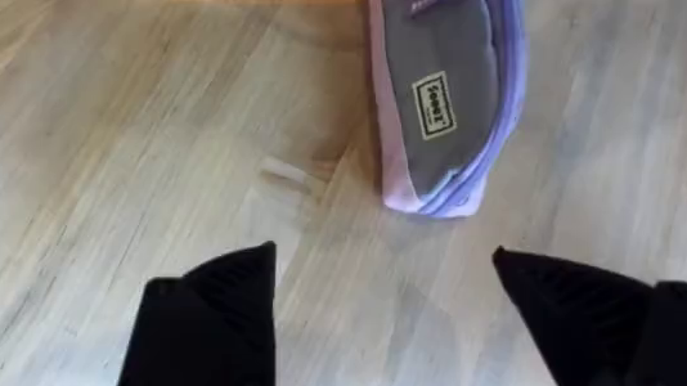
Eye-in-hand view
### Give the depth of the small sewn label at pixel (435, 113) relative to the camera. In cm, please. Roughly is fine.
28

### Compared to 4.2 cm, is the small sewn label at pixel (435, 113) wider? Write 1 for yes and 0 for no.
0

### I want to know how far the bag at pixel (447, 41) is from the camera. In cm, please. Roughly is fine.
28

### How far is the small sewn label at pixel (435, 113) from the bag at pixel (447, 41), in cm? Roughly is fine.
4

